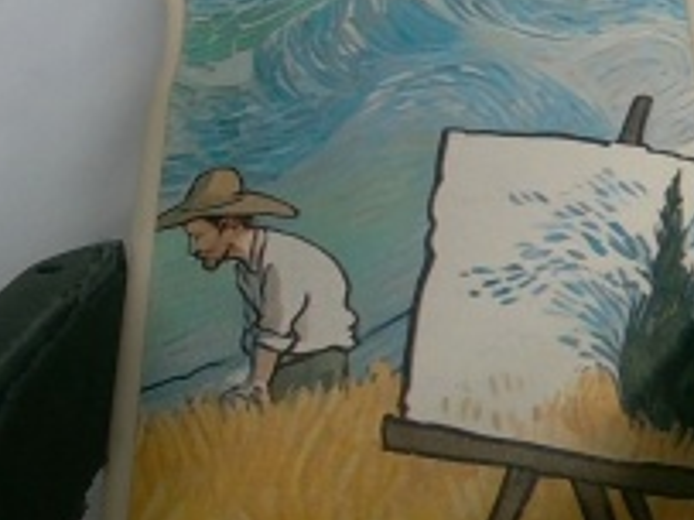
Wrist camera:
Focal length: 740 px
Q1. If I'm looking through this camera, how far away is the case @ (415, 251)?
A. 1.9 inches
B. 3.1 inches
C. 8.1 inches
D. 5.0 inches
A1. B

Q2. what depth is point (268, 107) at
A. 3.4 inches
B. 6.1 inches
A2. A

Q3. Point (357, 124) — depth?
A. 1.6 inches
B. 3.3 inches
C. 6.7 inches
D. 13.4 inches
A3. B

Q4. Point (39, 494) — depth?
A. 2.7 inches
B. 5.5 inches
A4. A

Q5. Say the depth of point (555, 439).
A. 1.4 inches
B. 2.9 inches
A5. B

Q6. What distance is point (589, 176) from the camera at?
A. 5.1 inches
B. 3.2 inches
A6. B

